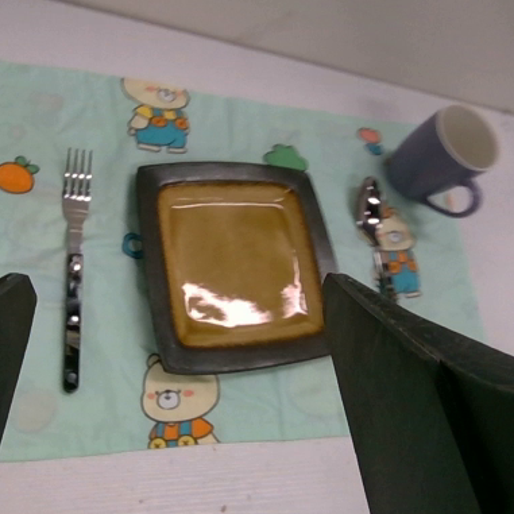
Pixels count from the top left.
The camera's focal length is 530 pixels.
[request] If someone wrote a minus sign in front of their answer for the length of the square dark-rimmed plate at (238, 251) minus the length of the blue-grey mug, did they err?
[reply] Yes.
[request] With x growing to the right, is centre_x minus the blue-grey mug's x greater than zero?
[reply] No.
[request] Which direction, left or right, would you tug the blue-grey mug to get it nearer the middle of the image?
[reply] Left.
